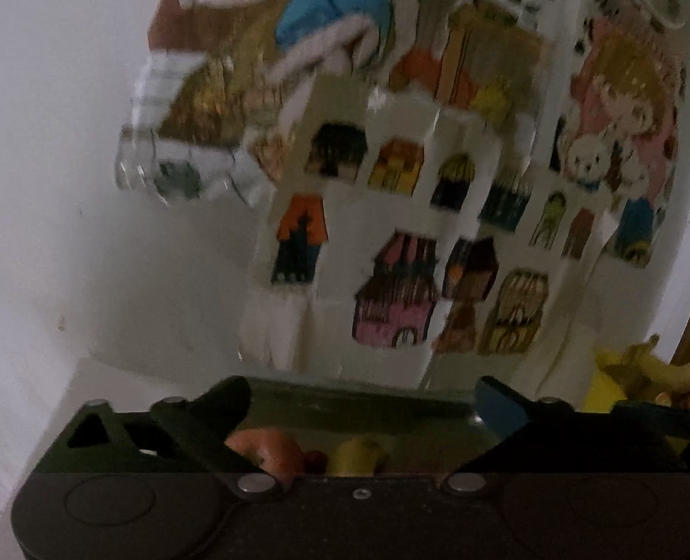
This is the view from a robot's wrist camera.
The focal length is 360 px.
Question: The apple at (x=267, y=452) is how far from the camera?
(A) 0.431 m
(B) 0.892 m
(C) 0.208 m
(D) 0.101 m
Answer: C

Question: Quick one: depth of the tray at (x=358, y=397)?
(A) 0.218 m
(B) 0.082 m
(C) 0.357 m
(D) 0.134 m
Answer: C

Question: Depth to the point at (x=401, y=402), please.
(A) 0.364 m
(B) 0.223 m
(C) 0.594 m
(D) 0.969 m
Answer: A

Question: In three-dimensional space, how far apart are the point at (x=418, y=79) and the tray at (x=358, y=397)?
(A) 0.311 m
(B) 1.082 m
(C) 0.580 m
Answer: A

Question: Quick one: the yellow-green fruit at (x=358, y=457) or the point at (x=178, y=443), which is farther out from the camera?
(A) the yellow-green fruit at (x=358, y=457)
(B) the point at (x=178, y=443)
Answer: A

